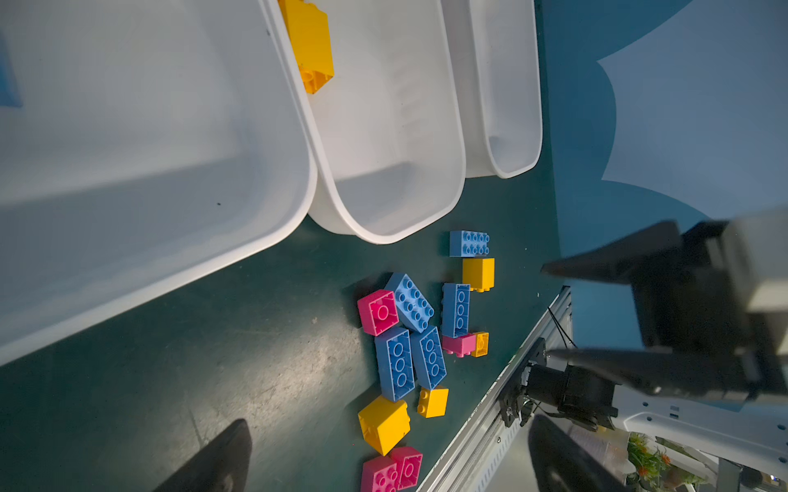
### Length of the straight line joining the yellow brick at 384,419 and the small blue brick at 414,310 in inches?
Roughly 4.1 inches.

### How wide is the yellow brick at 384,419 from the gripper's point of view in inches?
Roughly 2.0 inches.

